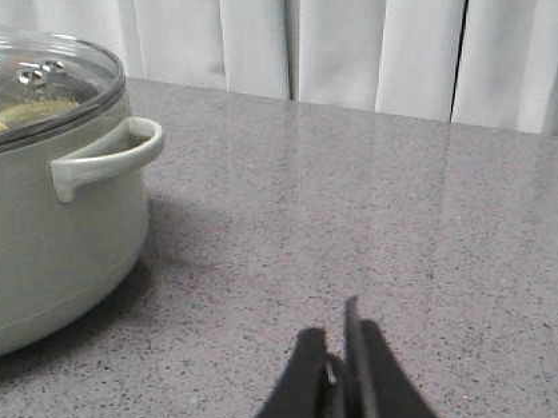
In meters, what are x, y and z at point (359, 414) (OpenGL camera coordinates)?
(0.011, -0.027, -0.088)

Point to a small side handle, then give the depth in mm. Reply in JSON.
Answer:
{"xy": [107, 155], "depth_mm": 379}

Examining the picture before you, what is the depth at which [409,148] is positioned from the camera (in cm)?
68.2

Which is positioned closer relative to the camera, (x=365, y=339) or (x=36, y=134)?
(x=365, y=339)

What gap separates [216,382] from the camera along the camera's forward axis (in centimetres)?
38.0

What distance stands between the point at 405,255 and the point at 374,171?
152 millimetres

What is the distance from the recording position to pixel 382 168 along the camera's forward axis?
638mm

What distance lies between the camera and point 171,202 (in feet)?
1.887

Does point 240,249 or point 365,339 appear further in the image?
point 240,249

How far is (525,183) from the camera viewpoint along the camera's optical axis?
0.609 metres

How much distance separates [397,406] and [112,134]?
32.8 centimetres

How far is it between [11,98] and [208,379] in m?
0.264

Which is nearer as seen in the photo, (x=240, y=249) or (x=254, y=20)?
(x=240, y=249)

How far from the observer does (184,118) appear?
2.476 ft

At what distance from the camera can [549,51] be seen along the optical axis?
0.681 meters

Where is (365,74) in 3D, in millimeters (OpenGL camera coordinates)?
(103, 161, -778)

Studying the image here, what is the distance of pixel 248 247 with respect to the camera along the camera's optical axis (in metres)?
0.508

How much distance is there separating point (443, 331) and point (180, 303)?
0.571ft
